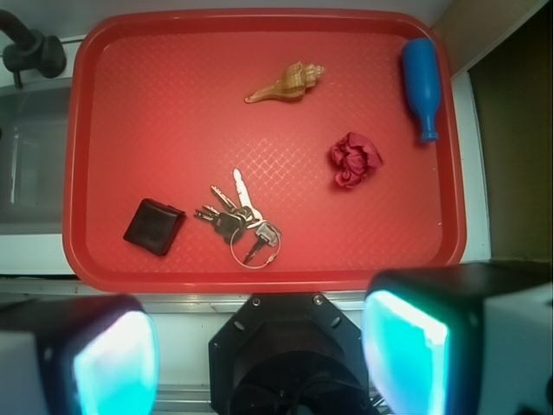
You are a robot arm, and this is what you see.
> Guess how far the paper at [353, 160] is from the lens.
Roughly 26.2 centimetres
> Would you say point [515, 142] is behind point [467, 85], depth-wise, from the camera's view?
No
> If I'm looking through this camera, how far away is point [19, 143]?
Roughly 29.8 centimetres
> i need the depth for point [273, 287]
Roughly 27.5 centimetres
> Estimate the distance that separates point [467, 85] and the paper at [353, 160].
Roughly 19.1 centimetres
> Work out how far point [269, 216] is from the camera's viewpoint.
Roughly 29.5 centimetres
